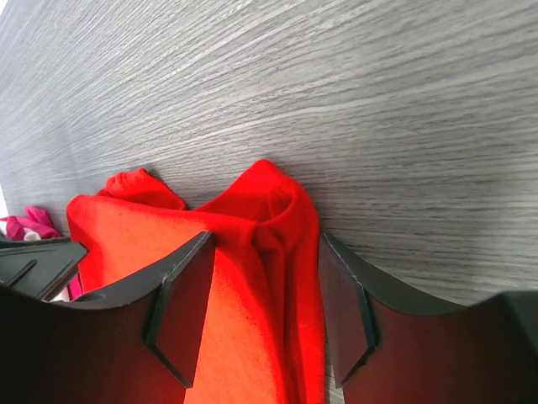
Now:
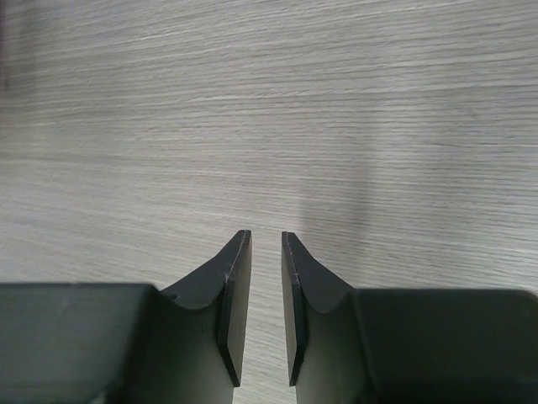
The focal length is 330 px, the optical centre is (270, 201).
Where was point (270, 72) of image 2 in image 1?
out of view
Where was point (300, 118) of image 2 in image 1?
out of view
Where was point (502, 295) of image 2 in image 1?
on the gripper
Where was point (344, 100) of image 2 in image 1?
out of view
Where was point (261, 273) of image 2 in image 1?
out of view
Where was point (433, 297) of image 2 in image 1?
on the gripper
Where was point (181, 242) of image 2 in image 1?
out of view
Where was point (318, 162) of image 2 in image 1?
out of view
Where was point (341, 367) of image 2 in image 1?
on the gripper
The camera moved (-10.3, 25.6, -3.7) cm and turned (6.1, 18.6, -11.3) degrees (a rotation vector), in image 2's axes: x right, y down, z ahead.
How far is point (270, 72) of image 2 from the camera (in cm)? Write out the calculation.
In image 1: out of view, so can't triangulate
Depth ~ 21.9 cm
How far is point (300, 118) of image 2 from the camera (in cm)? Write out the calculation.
In image 1: out of view, so can't triangulate
Depth ~ 21.1 cm
